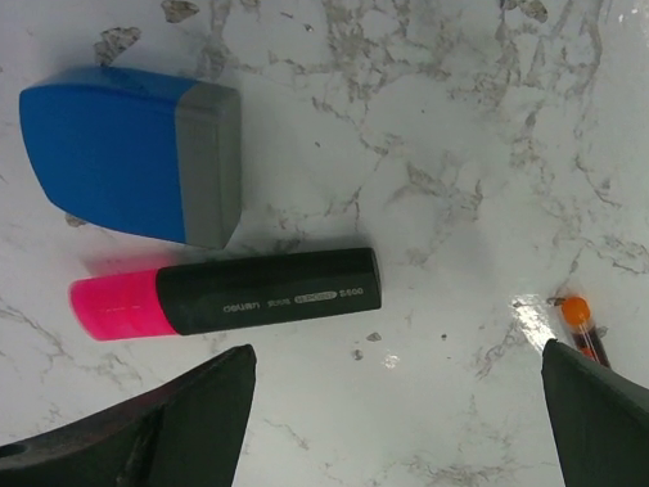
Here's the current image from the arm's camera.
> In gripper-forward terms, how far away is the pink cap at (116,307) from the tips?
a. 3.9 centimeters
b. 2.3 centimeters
b. 2.3 centimeters
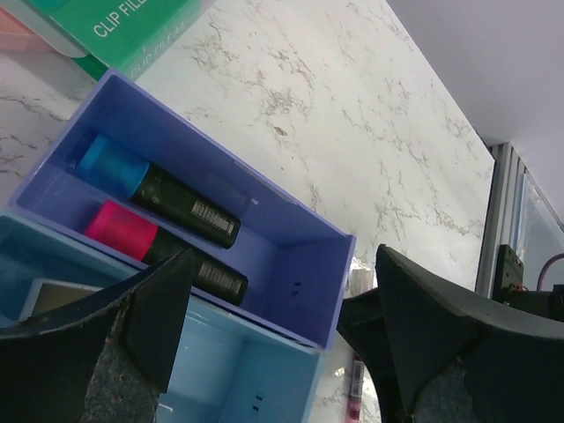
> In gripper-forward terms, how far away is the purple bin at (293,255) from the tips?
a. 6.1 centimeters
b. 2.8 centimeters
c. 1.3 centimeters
a. 6.1 centimeters
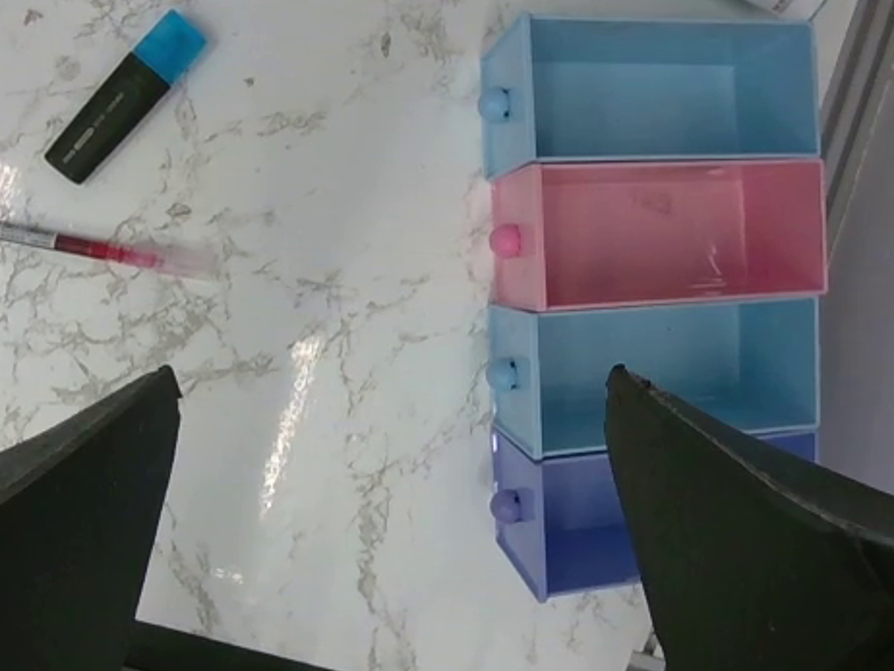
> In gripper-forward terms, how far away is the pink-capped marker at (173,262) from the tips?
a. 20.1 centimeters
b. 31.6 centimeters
a. 20.1 centimeters
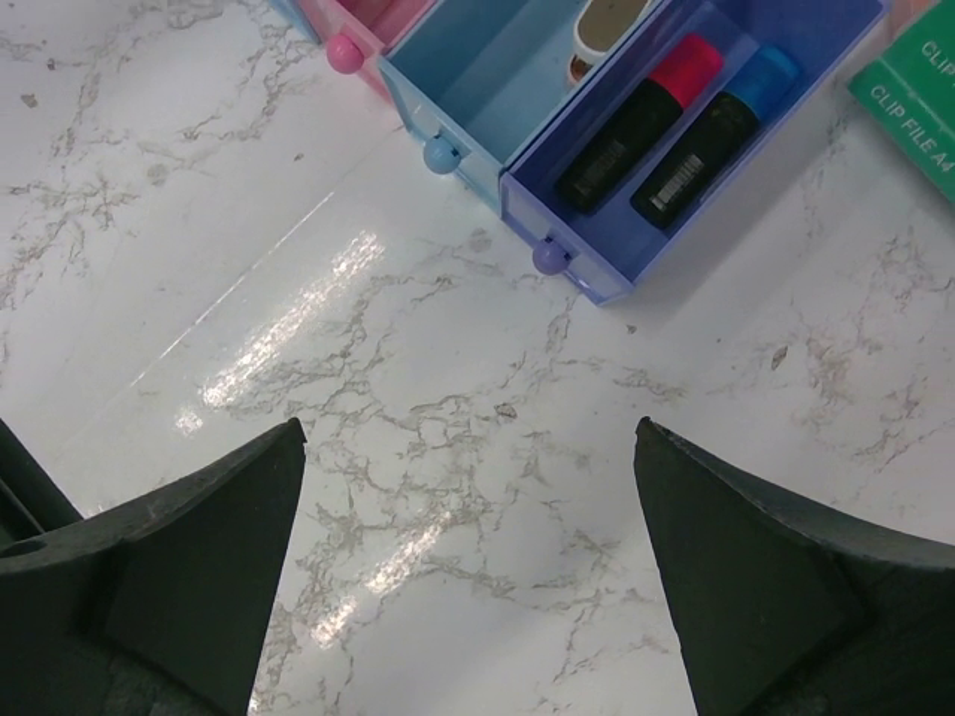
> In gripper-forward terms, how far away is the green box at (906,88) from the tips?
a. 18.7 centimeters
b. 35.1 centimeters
a. 18.7 centimeters
